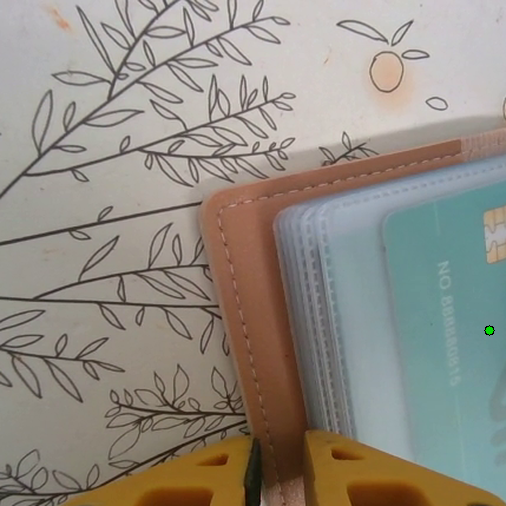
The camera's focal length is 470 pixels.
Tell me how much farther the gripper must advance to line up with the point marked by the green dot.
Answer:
15 millimeters
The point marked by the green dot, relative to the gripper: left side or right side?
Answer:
Right
